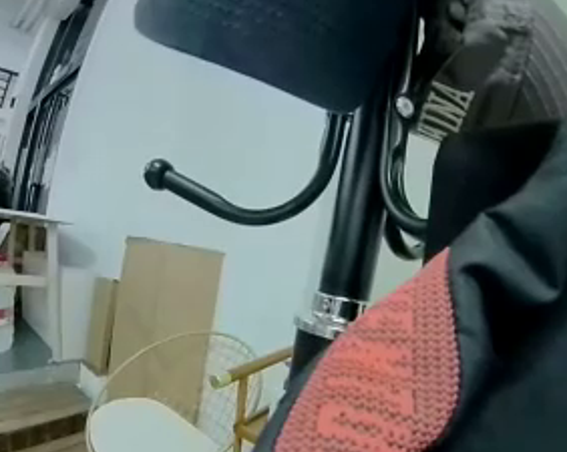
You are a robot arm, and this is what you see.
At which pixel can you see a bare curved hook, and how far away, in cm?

230,211, 19.3 cm

